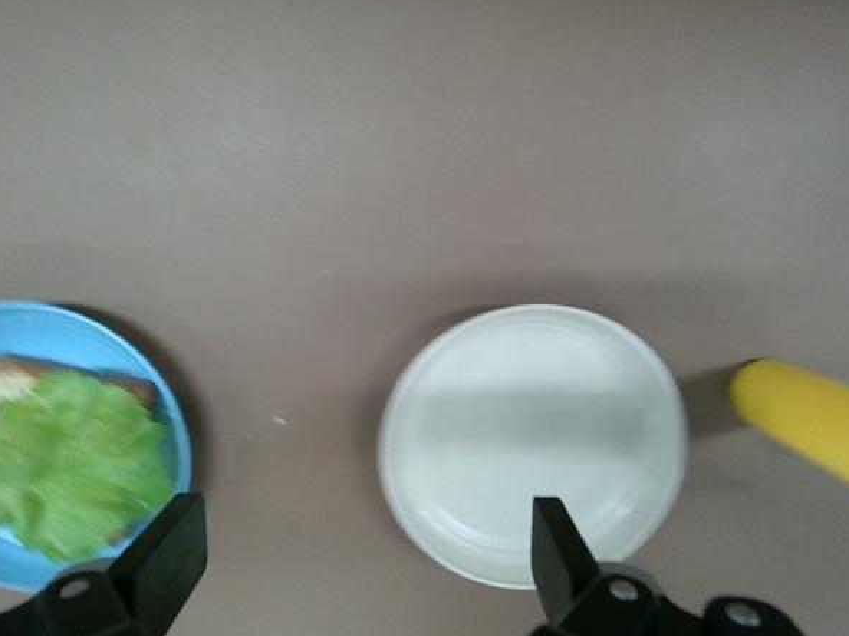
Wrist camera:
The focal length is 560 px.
Distance from the fingertips to the lettuce: 273 millimetres.
Distance from the claw tips to the yellow squeeze bottle is estimated at 280 millimetres.
In camera coordinates, the plate at x=533, y=401 has a depth of 374 millimetres.
The lateral move that lines the hand up with the plate at x=533, y=401 is 95 millimetres to the right.
